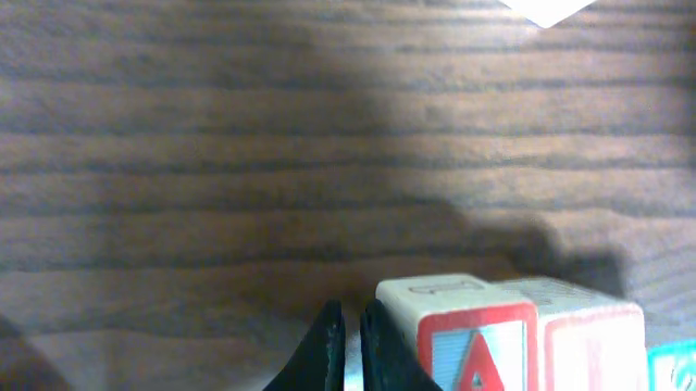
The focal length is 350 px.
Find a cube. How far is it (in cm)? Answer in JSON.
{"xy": [670, 337], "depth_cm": 12.6}
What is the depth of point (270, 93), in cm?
9.5
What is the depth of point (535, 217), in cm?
11.3
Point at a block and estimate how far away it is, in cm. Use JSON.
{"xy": [464, 320], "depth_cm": 7.3}
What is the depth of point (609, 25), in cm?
12.0
